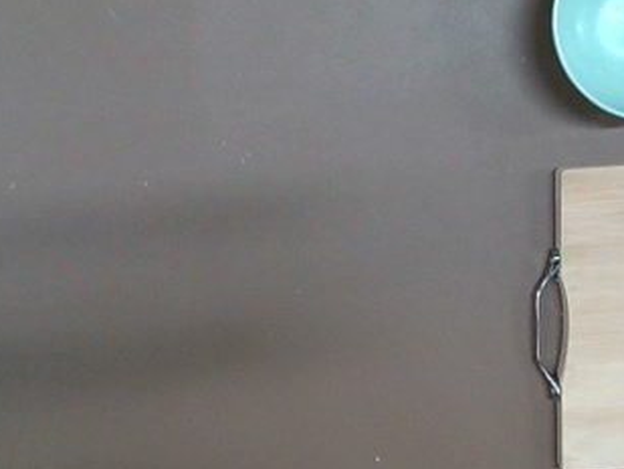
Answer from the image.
<question>How far away does point (x=120, y=138) sit from the point where this was shot? A rough figure will do. Say it as you would aloud.</question>
<answer>five hundred seventy millimetres</answer>
<question>How far away does point (x=245, y=267) sit from the point where this was shot? A rough figure will do. Say it as you would aloud.</question>
<answer>five hundred eighty-two millimetres</answer>
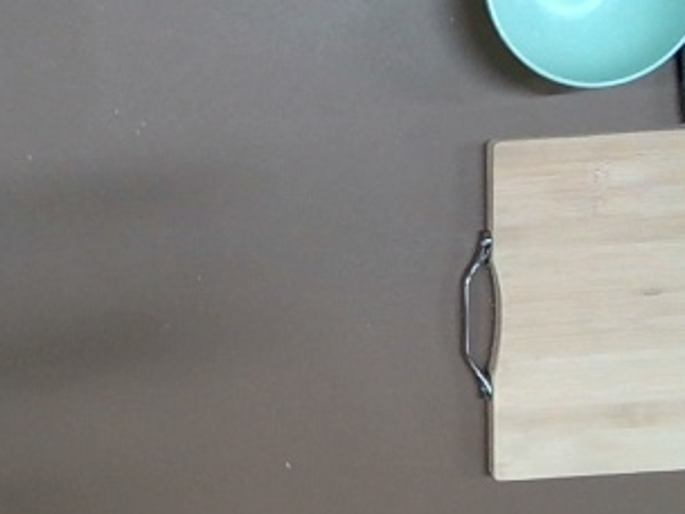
<question>How far away does point (x=478, y=201) sit from the point where this was shot? A rough figure will do. Say it as you would aloud.</question>
<answer>five hundred eighty-four millimetres</answer>
<question>How far away does point (x=206, y=226) sit from the point where this was shot? A rough figure will do. Say it as you would aloud.</question>
<answer>five hundred sixty-nine millimetres</answer>
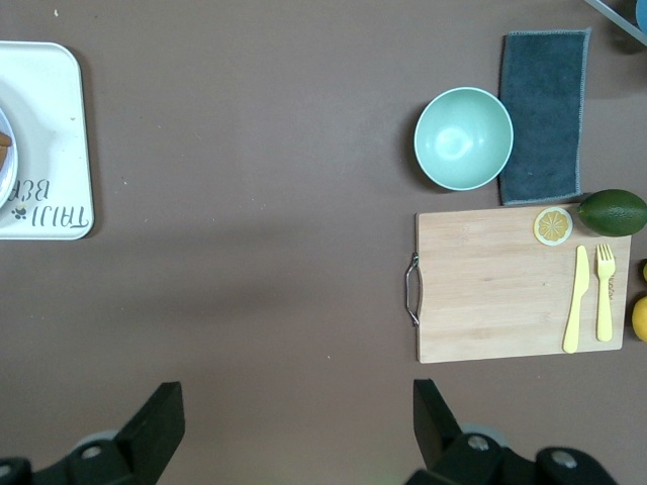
<question>How far away does point (x=94, y=247) sit from the point where this was shot? A rough figure will do. Say it as you would aloud.</question>
<answer>five hundred seventy-one millimetres</answer>
<question>How far away does point (x=52, y=41) sit from the point where this was shot? A rough figure will do. Say it as you would aloud.</question>
<answer>five hundred twenty-three millimetres</answer>
